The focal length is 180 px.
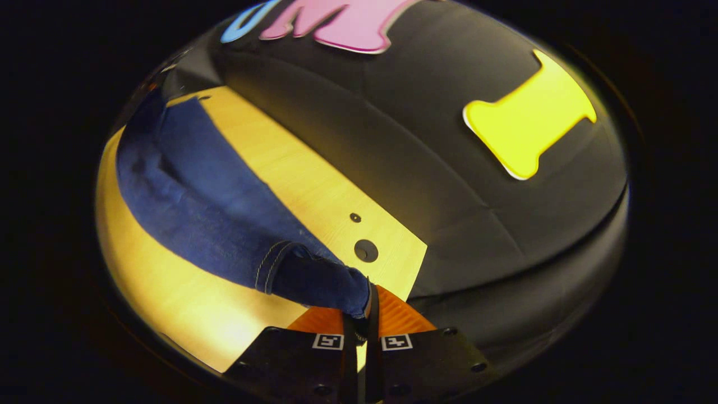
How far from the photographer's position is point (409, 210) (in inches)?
16.86

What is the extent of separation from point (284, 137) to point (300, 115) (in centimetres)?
10.0

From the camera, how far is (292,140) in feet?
1.453

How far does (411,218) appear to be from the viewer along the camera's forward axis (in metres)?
0.443

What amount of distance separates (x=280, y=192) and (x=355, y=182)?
0.190m

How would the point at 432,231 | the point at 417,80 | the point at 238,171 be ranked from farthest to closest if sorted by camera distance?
the point at 432,231, the point at 238,171, the point at 417,80

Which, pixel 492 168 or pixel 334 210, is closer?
pixel 492 168

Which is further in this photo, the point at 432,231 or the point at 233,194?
the point at 432,231

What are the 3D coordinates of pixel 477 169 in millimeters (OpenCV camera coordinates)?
(215, -78, 273)

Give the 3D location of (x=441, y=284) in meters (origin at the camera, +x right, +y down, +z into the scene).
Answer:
(0.283, 0.305, 0.522)

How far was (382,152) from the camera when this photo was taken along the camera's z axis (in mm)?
348

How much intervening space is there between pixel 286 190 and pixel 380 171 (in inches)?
8.17

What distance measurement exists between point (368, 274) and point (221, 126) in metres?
0.579

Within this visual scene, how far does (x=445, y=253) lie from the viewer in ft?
1.548

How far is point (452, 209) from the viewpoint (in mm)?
363

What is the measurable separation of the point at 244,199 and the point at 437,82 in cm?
39.9

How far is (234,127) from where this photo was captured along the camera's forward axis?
1.205ft

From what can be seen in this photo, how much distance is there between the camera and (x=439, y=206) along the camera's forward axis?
37.6 centimetres

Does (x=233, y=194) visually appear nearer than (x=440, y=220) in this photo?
Yes

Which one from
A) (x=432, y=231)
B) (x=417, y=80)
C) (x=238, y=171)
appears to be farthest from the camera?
(x=432, y=231)

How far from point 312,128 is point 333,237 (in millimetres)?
294

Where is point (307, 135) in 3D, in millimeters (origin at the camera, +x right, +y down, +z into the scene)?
(-137, -208, 418)

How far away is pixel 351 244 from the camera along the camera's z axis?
0.347 meters
